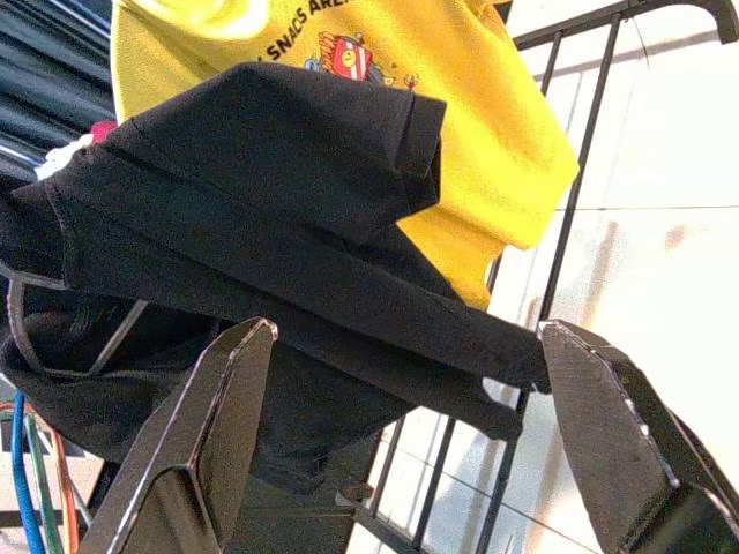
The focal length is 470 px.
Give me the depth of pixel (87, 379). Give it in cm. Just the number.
38.4
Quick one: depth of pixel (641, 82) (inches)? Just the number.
34.9
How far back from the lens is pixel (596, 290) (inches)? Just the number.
31.8
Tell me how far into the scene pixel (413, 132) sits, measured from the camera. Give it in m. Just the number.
0.279
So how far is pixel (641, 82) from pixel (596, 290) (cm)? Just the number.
41.6
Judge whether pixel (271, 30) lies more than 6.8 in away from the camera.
Yes
